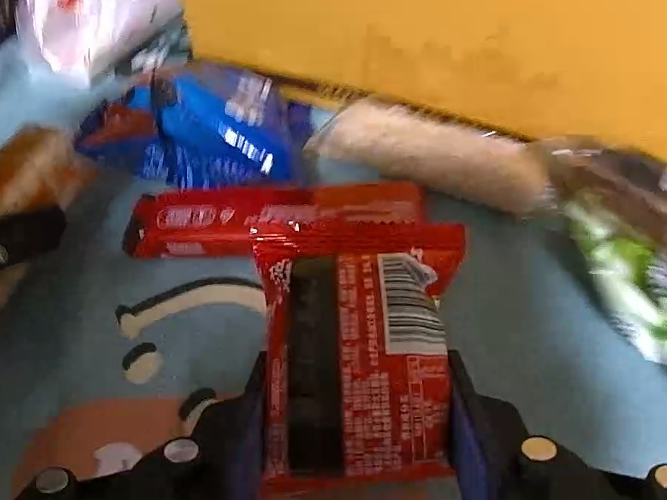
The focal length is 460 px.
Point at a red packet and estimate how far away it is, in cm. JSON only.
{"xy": [357, 400], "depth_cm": 9.4}
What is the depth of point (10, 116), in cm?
25.2
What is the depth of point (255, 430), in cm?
8.4
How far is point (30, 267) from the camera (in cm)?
17.1
